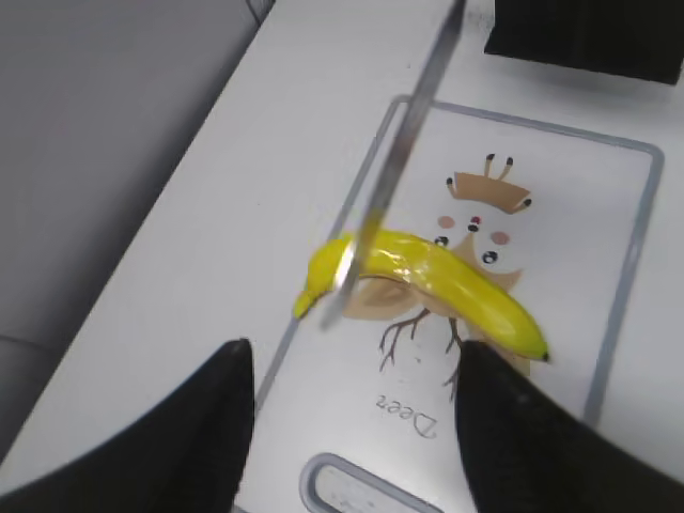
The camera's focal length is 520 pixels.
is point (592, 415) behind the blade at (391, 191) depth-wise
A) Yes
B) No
B
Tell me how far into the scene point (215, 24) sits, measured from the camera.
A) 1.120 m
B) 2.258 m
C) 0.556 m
C
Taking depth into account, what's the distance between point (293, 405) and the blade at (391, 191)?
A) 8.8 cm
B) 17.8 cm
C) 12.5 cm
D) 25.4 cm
B
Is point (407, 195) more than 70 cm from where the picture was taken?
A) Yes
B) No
B
